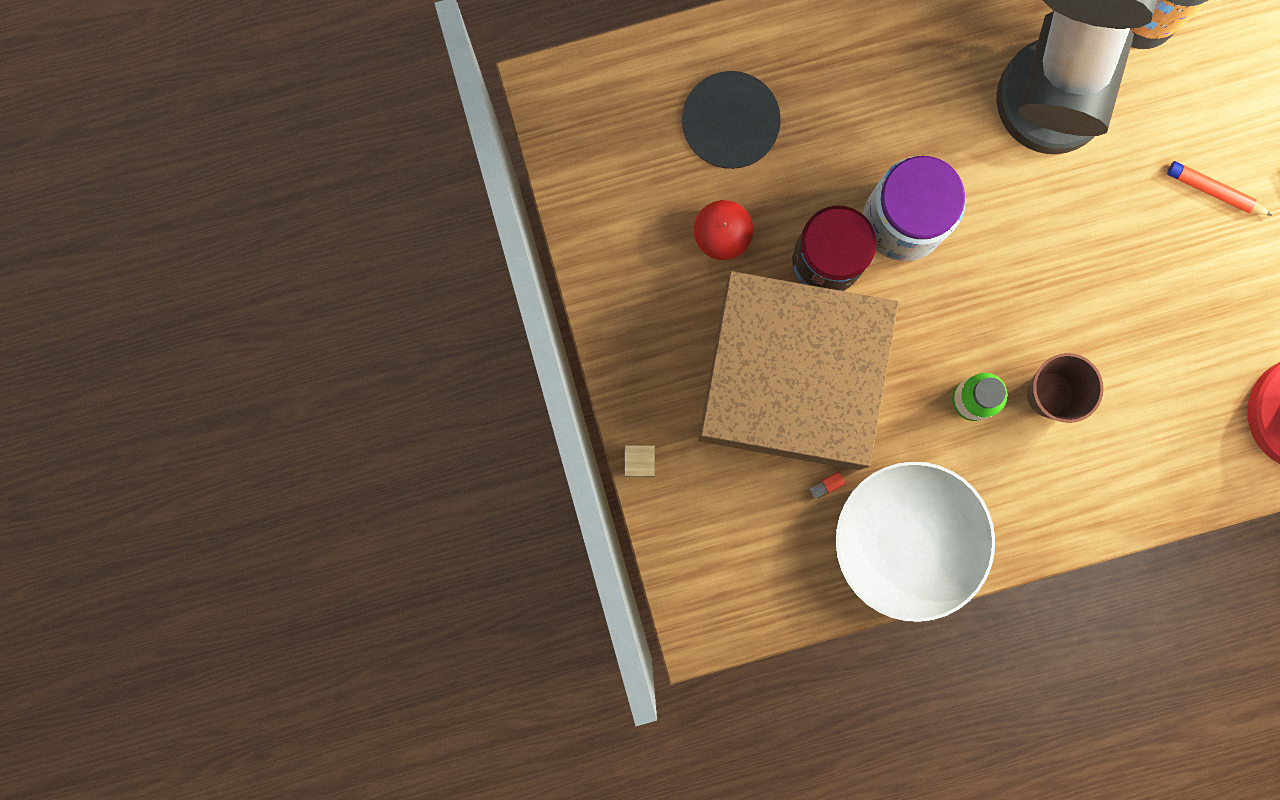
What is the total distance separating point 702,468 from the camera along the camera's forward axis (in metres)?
1.82

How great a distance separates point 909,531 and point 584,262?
0.43 m

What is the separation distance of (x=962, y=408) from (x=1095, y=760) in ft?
2.75

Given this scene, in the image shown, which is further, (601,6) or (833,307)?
(601,6)

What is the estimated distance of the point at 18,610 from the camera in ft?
7.96

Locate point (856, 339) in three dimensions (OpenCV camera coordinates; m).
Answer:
(0.212, -0.059, 1.737)

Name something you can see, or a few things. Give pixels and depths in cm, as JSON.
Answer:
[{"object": "coaster", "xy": [731, 119], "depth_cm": 185.0}, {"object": "can", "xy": [834, 248], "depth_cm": 173.2}]

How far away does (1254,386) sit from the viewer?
1.82 metres

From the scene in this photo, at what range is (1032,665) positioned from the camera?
2.42 meters

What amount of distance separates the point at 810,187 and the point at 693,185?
12.2 cm

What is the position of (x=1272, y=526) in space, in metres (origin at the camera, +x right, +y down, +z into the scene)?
(0.868, 0.174, 2.435)

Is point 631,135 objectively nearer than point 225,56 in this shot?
Yes

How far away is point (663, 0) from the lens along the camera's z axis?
2.49m

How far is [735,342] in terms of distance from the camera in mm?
1737

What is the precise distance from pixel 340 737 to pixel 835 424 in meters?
1.01

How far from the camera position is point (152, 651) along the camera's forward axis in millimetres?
2422

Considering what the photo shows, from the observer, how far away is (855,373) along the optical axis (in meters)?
1.73

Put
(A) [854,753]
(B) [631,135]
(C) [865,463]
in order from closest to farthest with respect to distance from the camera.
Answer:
1. (C) [865,463]
2. (B) [631,135]
3. (A) [854,753]
